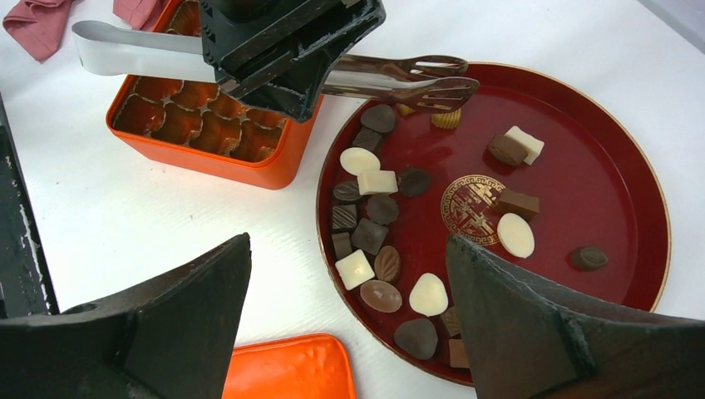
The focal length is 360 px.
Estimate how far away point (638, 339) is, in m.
0.049
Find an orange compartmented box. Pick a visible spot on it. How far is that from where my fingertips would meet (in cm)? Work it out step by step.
Where the fingertips would meet: at (346, 241), depth ≈ 15.0 cm
Orange compartmented box: at (192, 129), depth ≈ 37.0 cm
Forward = object depth − fingertip depth = 37.0 − 15.0 = 22.0 cm
Right of the fingertips ≈ -16.2 cm
Down from the fingertips ≈ -9.1 cm
Total distance = √(forward² + right² + down²) = √(22.0² + (-16.2)² + (-9.1)²) = 28.8 cm
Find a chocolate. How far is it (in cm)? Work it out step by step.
Pixel: (415, 334)
Opposite edges: (394, 339), (437, 339)
Apparent span = 437 − 394 = 43 px
True span ≈ 3.5 cm
Distance from the camera = focal length × true span / apparent span = 360 × 3.5 / 43 = 29.3 cm
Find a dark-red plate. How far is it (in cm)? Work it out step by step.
Pixel: (591, 179)
Opposite edges: (332, 279), (641, 151)
Apparent span = √((641 − 332)² + (279 − 151)²) = 334 px
True span ≈ 29.9 cm
Distance from the camera = focal length × true span / apparent span = 360 × 29.9 / 334 = 32.2 cm
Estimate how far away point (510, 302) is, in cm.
8.8
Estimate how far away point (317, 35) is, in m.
0.189
